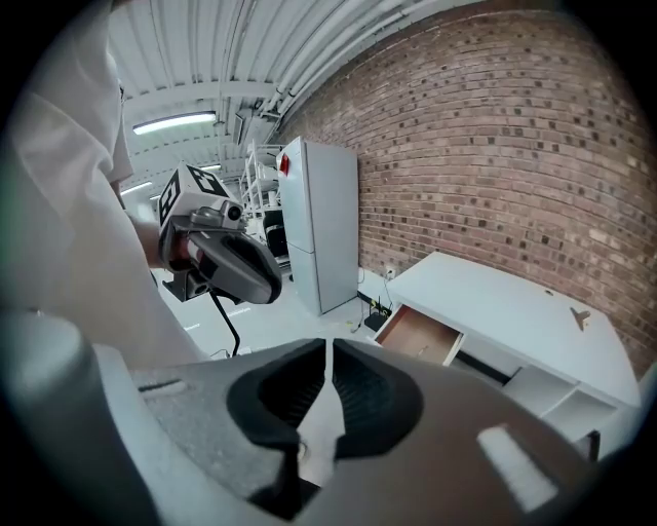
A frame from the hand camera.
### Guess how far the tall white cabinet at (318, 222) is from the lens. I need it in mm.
1196

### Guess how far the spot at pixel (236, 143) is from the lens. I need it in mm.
2689

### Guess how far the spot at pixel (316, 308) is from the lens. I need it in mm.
1478

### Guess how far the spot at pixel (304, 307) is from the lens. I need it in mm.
1658

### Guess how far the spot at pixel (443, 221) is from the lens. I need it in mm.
866

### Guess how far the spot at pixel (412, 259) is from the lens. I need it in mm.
1145

